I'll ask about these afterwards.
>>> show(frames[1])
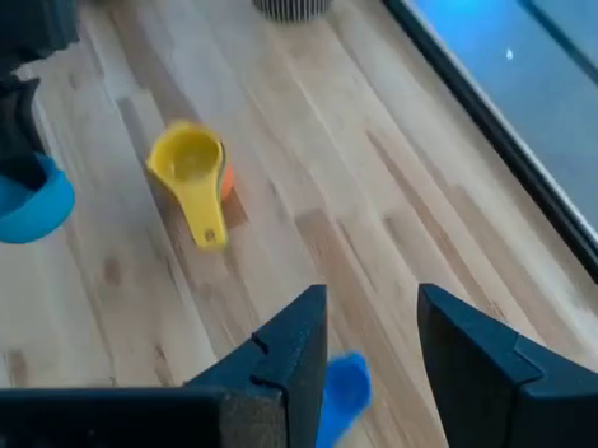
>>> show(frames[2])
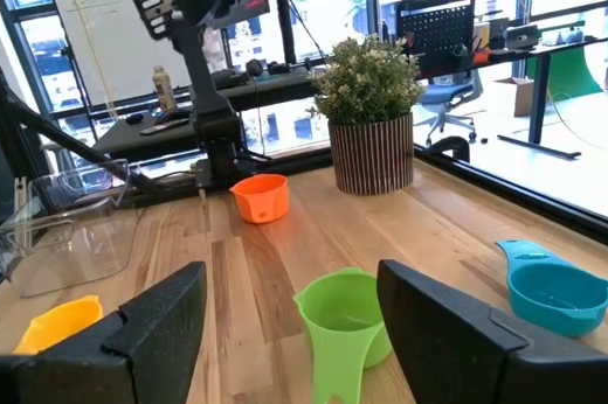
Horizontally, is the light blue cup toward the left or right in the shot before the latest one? left
